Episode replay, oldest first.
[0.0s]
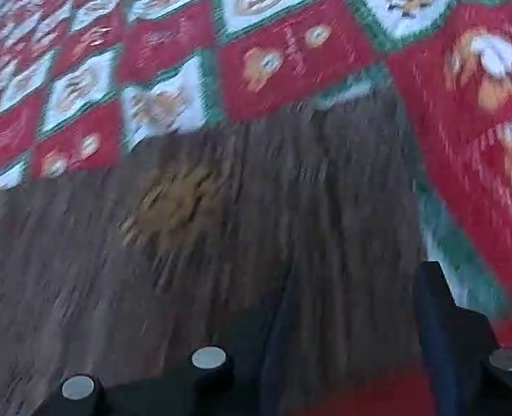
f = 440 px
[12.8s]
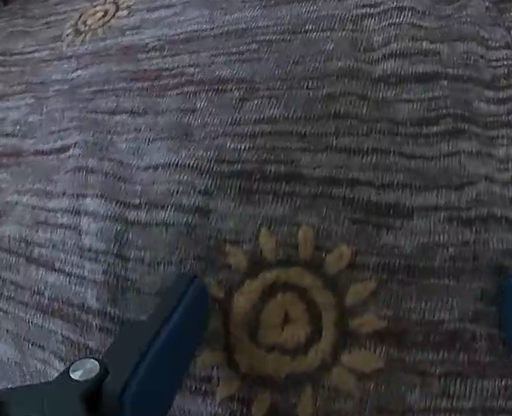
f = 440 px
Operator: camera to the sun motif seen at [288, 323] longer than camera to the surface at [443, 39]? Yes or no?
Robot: no
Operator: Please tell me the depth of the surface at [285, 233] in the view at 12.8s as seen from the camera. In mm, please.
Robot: 132 mm
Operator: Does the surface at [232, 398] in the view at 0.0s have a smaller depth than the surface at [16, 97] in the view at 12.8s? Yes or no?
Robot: yes
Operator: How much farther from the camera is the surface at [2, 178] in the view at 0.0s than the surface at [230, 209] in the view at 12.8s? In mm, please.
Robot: 204 mm
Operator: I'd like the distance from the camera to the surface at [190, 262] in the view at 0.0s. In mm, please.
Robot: 199 mm
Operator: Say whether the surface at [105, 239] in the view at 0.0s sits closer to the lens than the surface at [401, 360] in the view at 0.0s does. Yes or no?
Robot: no
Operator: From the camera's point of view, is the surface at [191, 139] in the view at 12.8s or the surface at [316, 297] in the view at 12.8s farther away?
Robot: the surface at [191, 139] in the view at 12.8s
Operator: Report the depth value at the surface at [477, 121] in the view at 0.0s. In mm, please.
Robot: 170 mm
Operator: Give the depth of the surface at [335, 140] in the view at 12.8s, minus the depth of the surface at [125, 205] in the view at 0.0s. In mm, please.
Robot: -102 mm
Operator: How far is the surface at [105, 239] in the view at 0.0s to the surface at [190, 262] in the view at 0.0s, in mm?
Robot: 67 mm
